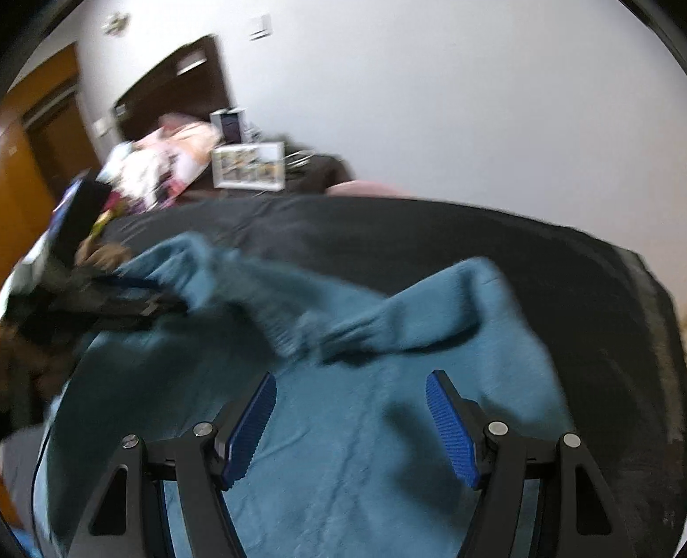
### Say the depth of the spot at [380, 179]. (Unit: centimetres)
approximately 90.7 centimetres

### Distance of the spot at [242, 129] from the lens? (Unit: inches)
approximately 29.7 inches

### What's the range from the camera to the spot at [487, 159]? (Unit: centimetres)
approximately 66.3 centimetres

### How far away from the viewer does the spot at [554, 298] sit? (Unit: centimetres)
approximately 20.4 centimetres

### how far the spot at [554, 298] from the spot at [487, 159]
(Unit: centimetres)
approximately 63.3 centimetres

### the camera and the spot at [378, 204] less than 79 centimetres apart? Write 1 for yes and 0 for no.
1

